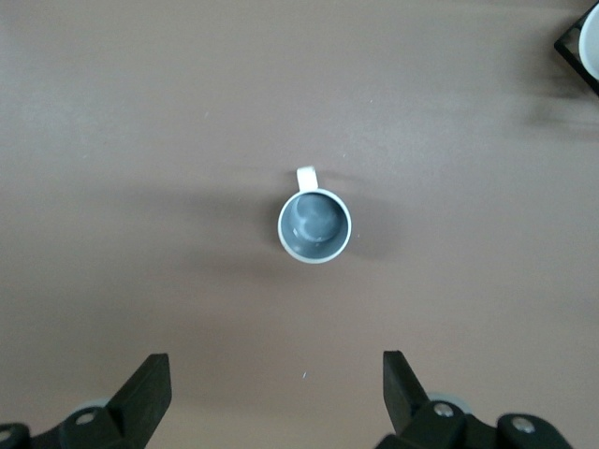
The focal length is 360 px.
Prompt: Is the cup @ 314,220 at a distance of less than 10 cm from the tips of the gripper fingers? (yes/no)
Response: no

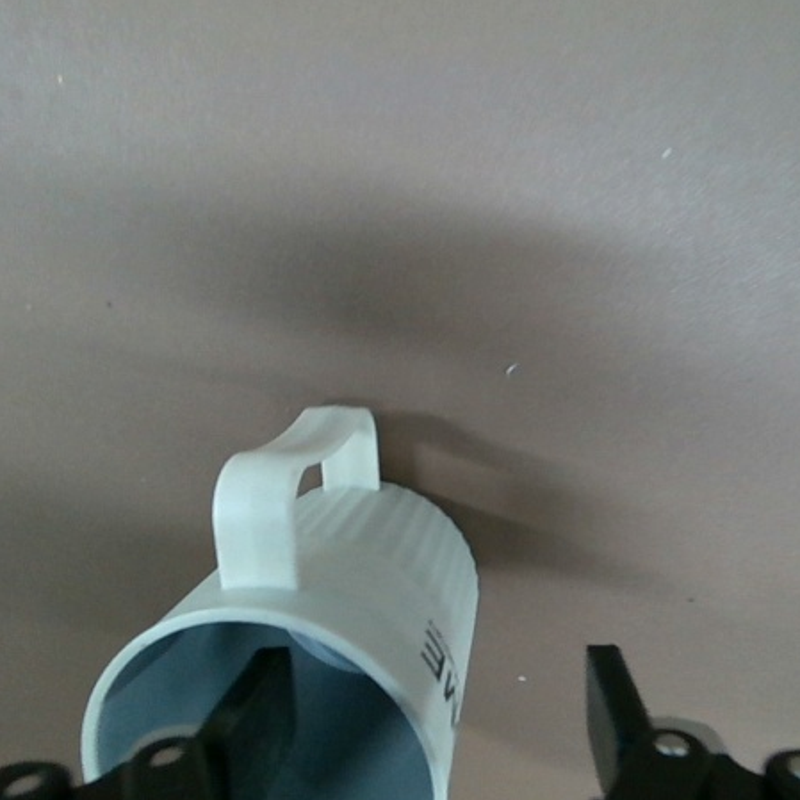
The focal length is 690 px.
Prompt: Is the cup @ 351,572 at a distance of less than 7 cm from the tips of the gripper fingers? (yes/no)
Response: yes

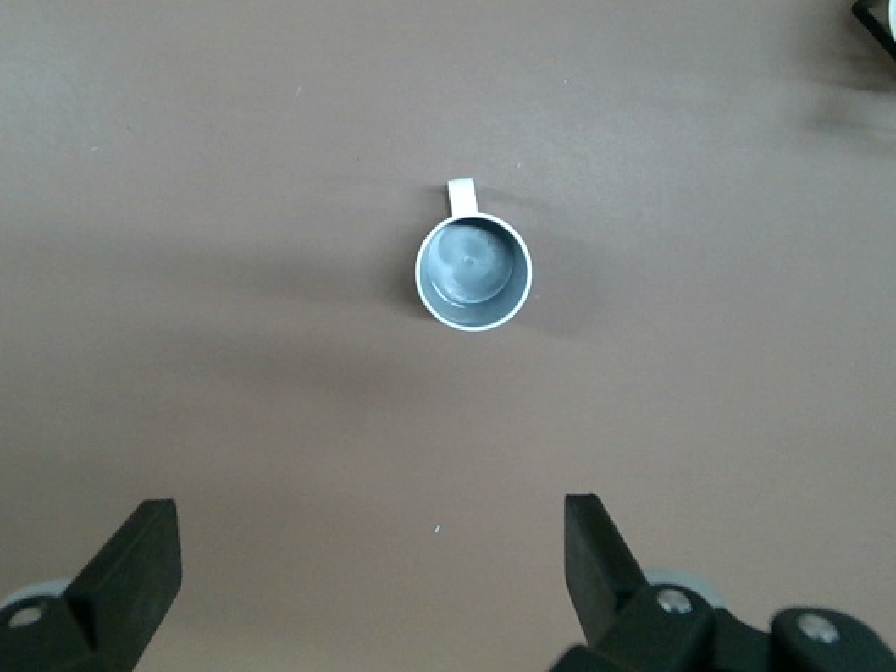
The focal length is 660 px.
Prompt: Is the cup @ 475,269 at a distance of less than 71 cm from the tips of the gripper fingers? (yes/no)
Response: yes

